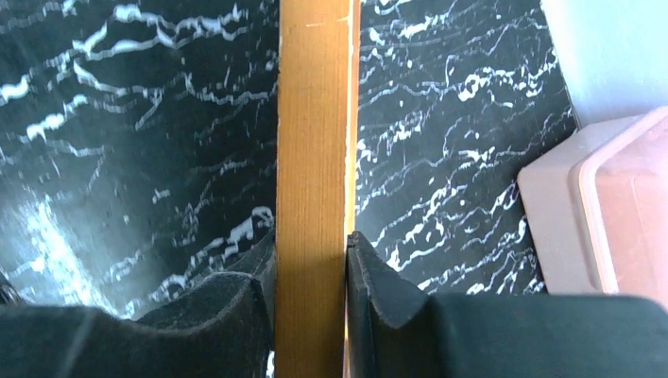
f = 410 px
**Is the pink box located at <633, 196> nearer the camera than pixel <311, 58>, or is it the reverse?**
pixel <311, 58>

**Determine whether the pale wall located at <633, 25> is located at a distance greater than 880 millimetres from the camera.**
No

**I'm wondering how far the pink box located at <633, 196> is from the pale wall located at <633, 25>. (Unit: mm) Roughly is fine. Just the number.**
250

